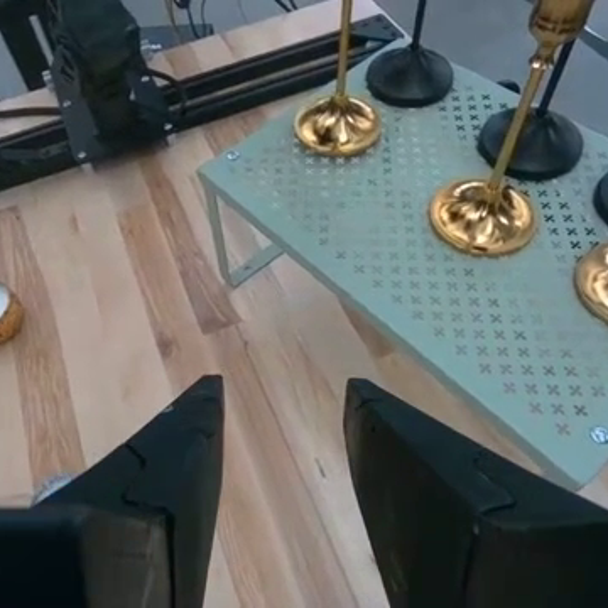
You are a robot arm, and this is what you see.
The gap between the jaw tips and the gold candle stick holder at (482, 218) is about 294 millimetres.
